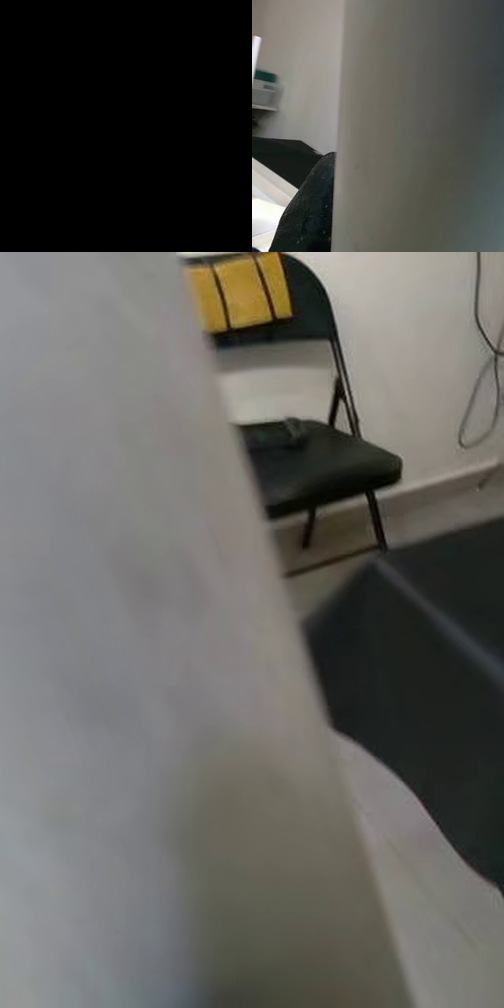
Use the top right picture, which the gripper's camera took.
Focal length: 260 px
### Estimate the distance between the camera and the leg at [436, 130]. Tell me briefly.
Depth: 0.066 meters.

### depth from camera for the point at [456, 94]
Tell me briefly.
0.065 meters, roughly.

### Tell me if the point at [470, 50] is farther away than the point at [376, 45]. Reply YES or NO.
NO

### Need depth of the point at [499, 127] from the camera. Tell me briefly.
Roughly 0.064 meters.

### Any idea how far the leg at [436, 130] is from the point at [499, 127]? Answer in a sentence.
That's roughly 0.014 meters.

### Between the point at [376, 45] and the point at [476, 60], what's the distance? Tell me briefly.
approx 0.050 meters

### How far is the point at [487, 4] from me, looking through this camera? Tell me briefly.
Depth: 0.064 meters.

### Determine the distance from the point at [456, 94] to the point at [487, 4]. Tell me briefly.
About 0.022 meters apart.

